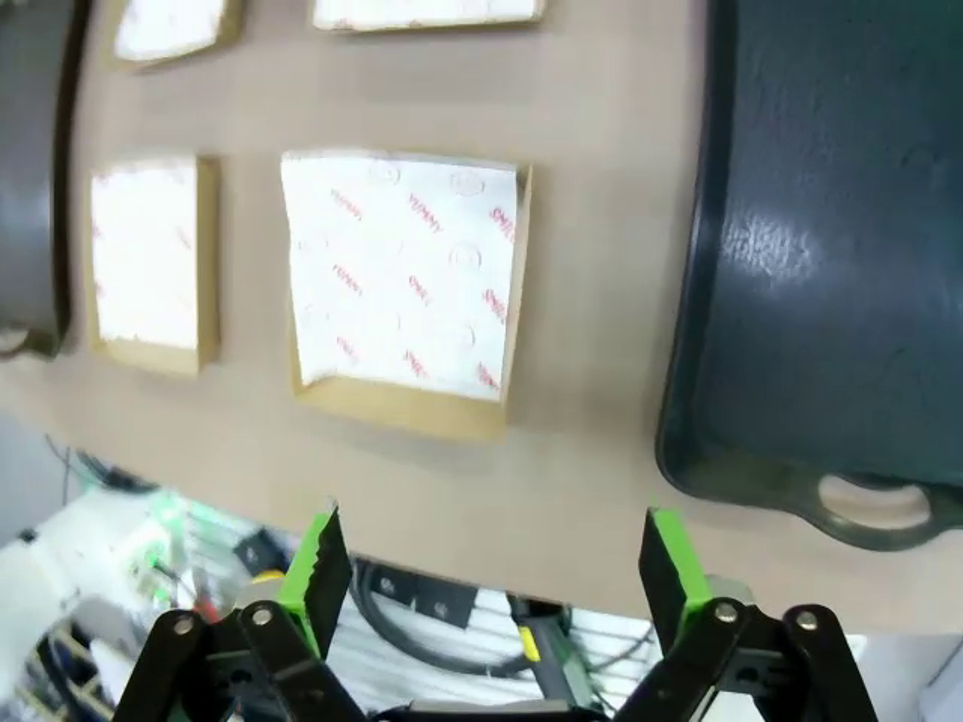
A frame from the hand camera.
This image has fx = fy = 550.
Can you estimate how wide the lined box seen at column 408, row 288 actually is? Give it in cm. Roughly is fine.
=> about 13 cm
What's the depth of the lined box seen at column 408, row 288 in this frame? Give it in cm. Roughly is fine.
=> about 30 cm
